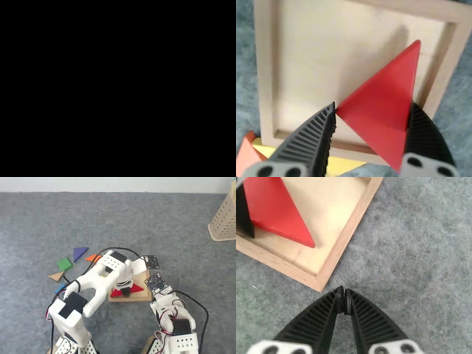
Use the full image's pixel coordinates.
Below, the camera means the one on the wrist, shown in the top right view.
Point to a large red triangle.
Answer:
(383,111)

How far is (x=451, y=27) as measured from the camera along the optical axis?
0.090m

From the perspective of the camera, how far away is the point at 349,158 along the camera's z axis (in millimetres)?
138

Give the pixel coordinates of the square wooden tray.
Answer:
[263, 73]

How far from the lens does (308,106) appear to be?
0.119 meters

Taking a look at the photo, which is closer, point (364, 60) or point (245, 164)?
point (364, 60)

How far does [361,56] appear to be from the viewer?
104 mm

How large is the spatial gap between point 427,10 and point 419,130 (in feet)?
0.207

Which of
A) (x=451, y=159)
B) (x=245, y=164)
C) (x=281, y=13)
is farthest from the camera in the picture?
(x=245, y=164)

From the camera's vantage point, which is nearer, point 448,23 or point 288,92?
point 448,23

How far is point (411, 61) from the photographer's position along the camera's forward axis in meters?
0.091

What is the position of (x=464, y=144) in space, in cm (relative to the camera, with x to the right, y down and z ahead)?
(9.1, 4.6, 13.4)

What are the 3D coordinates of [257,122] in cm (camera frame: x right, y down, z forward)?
(-7.2, 2.9, 13.2)

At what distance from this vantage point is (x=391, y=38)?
0.099 metres

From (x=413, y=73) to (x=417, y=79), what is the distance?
17mm

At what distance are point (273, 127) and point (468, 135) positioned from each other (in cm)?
14.8

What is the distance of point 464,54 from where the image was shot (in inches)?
4.05

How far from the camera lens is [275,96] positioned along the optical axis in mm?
115
